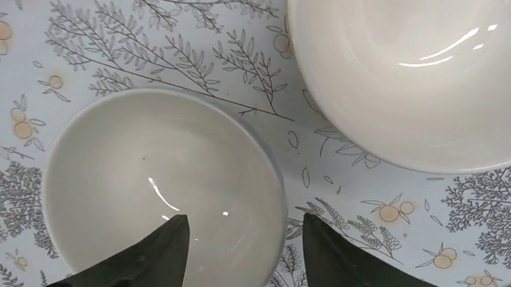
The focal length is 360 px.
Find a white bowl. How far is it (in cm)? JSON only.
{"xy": [146, 157], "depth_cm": 21.8}
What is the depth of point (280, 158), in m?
0.215
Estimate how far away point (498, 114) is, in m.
0.136
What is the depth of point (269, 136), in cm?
21.2
